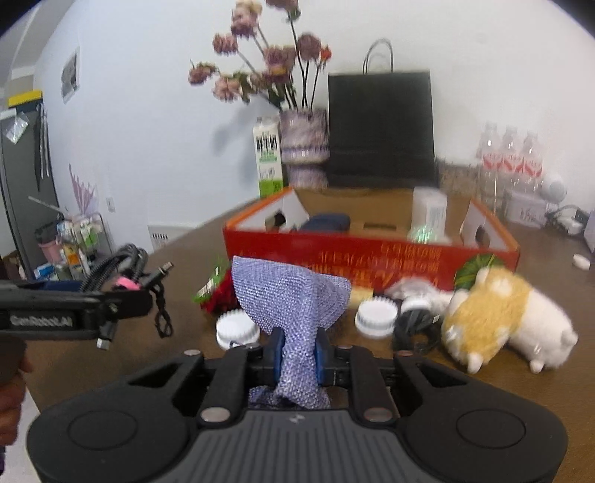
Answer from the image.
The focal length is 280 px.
camera-to-purple cloth bag near x=293, y=297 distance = 6 inches
distance pixel x=530, y=268 to the plush toy near x=494, y=316 = 10 inches
depth to the brown table near x=521, y=371 = 7 inches
lens-to-red box near x=372, y=256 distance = 11 inches
the plush toy near x=494, y=316 distance from viewpoint = 7 inches
lens-to-pixel x=129, y=102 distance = 39 inches
spatial distance the purple cloth bag near x=293, y=297 to the red box near x=372, y=256 = 6 inches
pixel x=530, y=268 camera range = 12 inches
